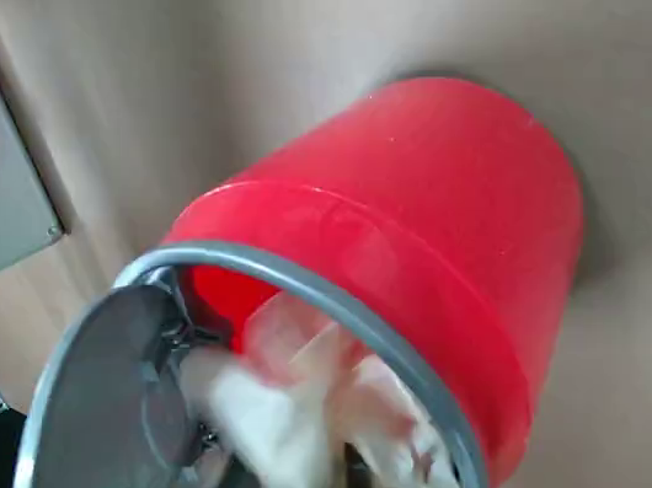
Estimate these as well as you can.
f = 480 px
Prompt: To line the hand up with the wrinkled gloves at (289, 418), how far left or right, and how far up or down, in mm?
Response: left 4 mm, up 17 mm

Prompt: How far forward, along the gripper's axis, is the can at (449, 221) from the tips of the jaws, in mm?
Response: 16 mm

Prompt: Say whether I should move up or down, in my camera's view, to point at the raised lid at (94, 418).
Response: up

Prompt: Lateral shift needed to align the end effector with the raised lid at (94, 418), in mm?
Response: left 64 mm

